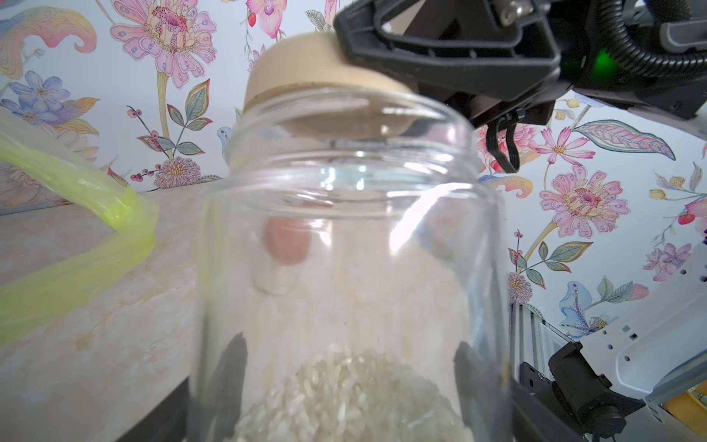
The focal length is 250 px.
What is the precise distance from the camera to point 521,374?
0.479 meters

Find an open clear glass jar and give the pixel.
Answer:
[348,229]

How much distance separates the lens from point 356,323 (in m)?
0.090

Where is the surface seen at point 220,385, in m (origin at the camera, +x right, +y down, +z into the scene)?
(-0.040, 0.049, 0.076)

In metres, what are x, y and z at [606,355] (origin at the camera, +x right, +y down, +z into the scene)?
(0.323, 0.165, 0.312)

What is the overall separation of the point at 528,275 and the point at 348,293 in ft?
2.423

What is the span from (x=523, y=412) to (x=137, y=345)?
0.394 metres

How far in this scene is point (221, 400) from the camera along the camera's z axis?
0.073 m

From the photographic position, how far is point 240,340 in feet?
0.310

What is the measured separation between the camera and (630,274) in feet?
1.811

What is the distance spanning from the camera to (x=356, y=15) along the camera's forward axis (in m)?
0.075

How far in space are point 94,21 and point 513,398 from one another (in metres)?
0.562

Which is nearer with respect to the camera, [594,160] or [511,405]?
[511,405]

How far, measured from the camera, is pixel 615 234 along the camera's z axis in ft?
1.802

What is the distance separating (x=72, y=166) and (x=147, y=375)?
0.790 feet

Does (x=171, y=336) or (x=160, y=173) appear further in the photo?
(x=160, y=173)

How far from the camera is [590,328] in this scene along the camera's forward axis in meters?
0.611

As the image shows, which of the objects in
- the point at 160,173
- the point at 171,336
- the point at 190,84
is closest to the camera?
the point at 171,336
